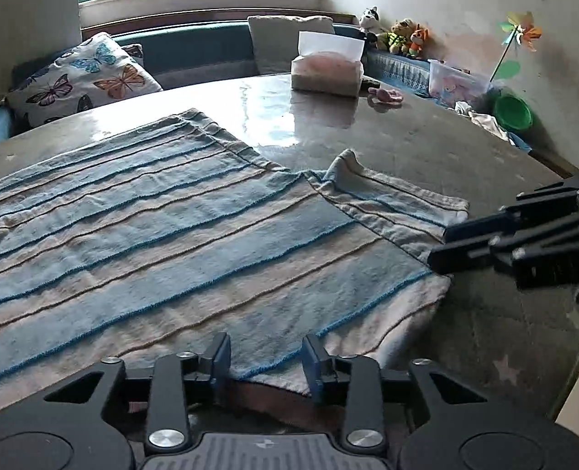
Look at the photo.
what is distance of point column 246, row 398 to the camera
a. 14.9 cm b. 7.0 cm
a. 14.9 cm
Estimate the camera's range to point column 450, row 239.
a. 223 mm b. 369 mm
a. 223 mm
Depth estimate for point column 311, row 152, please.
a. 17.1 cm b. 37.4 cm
b. 37.4 cm
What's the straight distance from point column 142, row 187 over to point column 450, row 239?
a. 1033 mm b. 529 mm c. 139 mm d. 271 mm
d. 271 mm
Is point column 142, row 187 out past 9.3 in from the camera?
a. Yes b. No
a. Yes
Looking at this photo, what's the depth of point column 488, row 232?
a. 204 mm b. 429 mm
a. 204 mm
